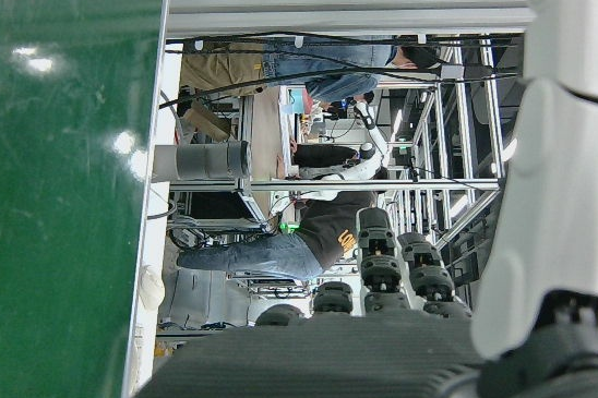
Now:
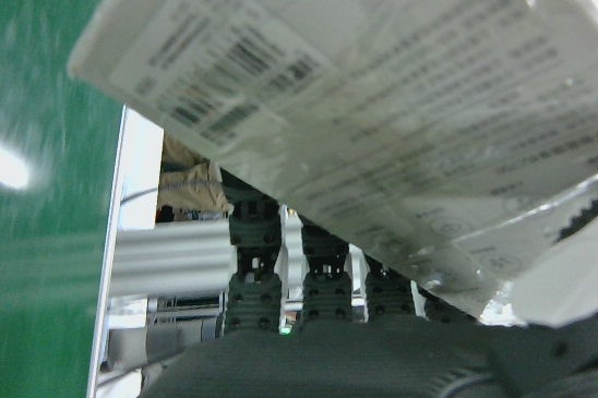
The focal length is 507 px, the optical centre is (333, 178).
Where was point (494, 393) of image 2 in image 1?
on the gripper
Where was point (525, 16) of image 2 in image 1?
out of view
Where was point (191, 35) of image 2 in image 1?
out of view
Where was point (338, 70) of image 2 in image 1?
out of view
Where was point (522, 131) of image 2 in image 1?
out of view
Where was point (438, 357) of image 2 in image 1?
on the gripper
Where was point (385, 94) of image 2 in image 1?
out of view
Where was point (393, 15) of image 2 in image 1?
out of view
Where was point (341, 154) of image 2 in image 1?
out of view
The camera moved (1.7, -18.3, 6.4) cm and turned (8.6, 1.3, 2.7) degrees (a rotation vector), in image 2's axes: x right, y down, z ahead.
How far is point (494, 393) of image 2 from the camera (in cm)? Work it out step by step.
Match in image 1: it moves with the camera, so can't triangulate
Depth by eye ≈ 7.7 cm
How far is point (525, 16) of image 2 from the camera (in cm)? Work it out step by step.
Match in image 1: out of view, so can't triangulate
Depth by eye ≈ 7.9 cm
